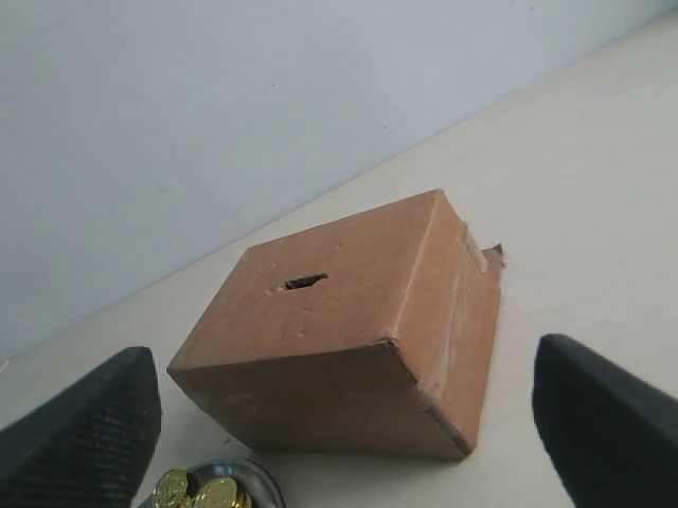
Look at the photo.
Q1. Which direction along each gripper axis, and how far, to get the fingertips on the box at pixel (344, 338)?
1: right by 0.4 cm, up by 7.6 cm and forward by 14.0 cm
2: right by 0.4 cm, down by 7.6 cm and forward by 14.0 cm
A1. 2

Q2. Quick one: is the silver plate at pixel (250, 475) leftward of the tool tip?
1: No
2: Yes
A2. 2

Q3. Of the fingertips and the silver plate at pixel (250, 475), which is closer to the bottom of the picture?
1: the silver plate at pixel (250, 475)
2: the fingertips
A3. 1

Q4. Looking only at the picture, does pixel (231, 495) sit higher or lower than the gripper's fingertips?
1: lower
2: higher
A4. 1

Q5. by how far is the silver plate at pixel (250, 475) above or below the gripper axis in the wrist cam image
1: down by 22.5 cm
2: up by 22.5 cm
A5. 1

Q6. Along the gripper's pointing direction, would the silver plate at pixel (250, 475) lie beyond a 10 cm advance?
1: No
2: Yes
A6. 2

